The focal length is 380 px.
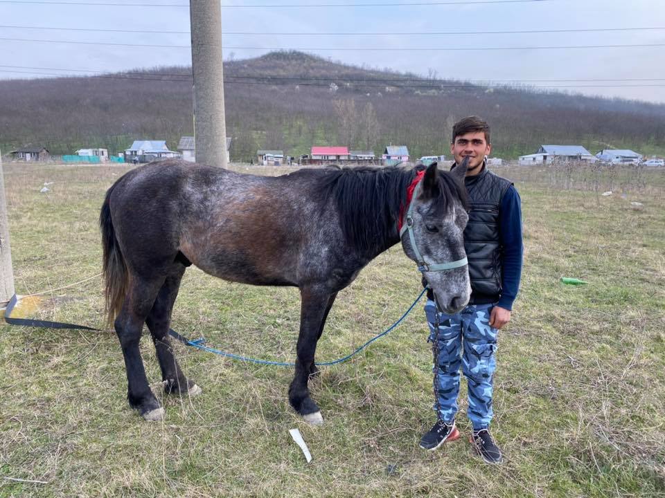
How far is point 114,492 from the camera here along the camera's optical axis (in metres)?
2.23

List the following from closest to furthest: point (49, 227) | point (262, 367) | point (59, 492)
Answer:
1. point (59, 492)
2. point (262, 367)
3. point (49, 227)

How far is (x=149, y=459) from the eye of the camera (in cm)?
248

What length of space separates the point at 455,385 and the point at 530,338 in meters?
2.06

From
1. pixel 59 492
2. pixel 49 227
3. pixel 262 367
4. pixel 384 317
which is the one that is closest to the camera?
pixel 59 492

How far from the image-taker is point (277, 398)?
321cm

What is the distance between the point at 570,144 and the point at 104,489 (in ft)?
275

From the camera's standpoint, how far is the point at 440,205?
2307mm

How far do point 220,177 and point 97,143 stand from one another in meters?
76.9

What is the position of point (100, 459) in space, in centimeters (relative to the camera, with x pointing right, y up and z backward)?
(-153, -139, -250)

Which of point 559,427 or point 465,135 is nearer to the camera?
point 465,135

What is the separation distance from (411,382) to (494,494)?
1.25 metres

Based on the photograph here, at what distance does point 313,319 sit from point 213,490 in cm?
124

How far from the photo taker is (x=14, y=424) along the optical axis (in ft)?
9.12

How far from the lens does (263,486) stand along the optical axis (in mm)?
2289

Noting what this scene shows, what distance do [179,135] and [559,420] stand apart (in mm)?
75031

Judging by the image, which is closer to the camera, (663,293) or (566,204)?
(663,293)

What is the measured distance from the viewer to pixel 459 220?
2307 mm

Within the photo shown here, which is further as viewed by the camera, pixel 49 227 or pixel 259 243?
pixel 49 227

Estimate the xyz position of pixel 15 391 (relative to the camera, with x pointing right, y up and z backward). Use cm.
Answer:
(-264, -119, -316)

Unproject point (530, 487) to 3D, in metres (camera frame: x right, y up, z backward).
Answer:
(1.20, -1.45, -2.30)

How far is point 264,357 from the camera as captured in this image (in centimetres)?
392

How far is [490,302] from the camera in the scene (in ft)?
8.13
